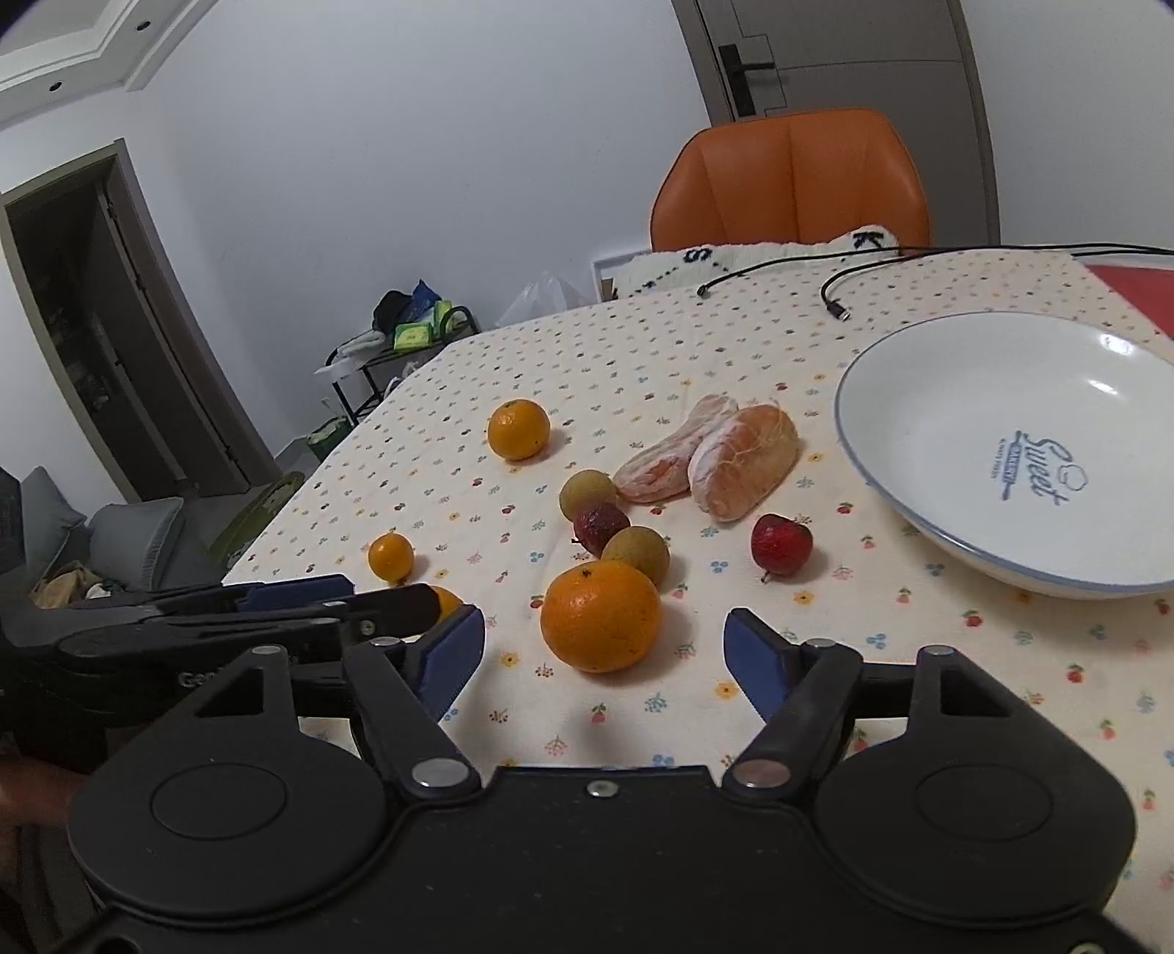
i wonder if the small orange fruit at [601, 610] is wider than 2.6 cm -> yes
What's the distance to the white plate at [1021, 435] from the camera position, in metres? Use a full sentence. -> From where the picture was taken, the white plate at [1021, 435] is about 0.211 m away.
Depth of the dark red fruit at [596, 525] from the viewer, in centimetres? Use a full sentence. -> In this image, the depth of the dark red fruit at [596, 525] is roughly 23.9 cm.
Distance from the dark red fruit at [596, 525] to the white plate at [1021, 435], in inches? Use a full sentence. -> A straight line from the white plate at [1021, 435] to the dark red fruit at [596, 525] would be 8.4 in long.
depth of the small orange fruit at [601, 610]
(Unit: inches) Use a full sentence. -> The z-distance from the camera to the small orange fruit at [601, 610] is 7.2 in.
